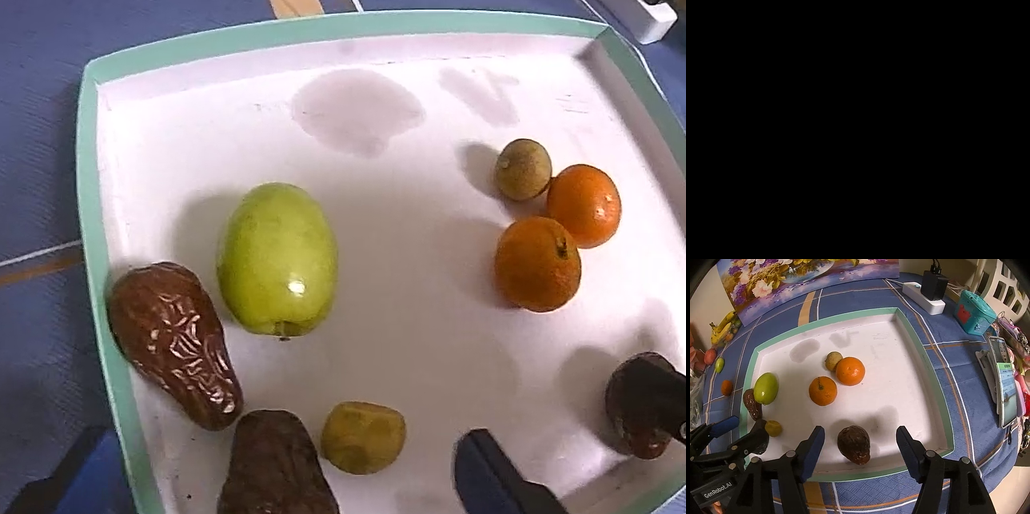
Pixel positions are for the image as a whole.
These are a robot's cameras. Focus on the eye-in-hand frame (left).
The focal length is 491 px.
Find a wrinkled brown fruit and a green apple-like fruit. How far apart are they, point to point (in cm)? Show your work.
Wrinkled brown fruit: pixel (175, 343), depth ~ 13.5 cm
Green apple-like fruit: pixel (276, 257), depth ~ 13.8 cm
Gap across the image ~ 3.7 cm
Depth gap = 13.8 - 13.5 = 0.3 cm
Total distance = sqrt(gap across the image**2 + depth gap**2) = sqrt(3.7**2 + 0.3**2) = 3.7 cm
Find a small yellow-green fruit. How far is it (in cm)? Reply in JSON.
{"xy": [363, 437], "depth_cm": 13.8}
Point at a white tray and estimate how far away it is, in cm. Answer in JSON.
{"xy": [147, 453], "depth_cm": 13.8}
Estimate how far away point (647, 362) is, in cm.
14.8
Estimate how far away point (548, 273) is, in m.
0.154
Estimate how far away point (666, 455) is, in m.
0.158
